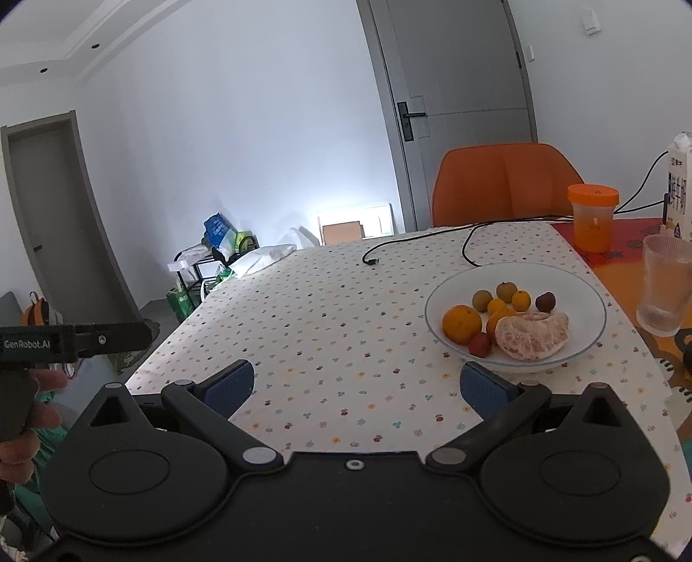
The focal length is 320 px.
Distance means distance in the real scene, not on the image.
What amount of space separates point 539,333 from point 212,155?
223.0 centimetres

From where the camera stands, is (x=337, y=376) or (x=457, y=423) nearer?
(x=457, y=423)

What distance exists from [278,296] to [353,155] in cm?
149.3

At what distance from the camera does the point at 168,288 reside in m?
2.50

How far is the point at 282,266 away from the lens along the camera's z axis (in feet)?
2.33

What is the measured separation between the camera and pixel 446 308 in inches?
14.60

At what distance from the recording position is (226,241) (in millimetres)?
2007

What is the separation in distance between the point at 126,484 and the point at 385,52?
6.568ft

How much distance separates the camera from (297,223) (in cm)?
208.0

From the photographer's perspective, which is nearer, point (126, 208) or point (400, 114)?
point (400, 114)

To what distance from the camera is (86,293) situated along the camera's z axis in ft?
6.55

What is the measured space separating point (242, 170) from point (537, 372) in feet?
6.90

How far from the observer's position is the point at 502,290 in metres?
0.38

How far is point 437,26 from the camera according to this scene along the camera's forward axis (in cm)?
136.0

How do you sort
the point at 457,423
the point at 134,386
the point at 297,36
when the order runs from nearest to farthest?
the point at 457,423 → the point at 134,386 → the point at 297,36

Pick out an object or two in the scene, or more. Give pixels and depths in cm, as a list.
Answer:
- table [325,328]: 44.0 cm
- white bowl [573,280]: 33.6 cm

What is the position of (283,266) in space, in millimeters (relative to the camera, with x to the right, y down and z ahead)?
(-159, -41, 700)

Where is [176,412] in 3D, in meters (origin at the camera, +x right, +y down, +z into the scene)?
(-0.046, 0.033, 0.070)
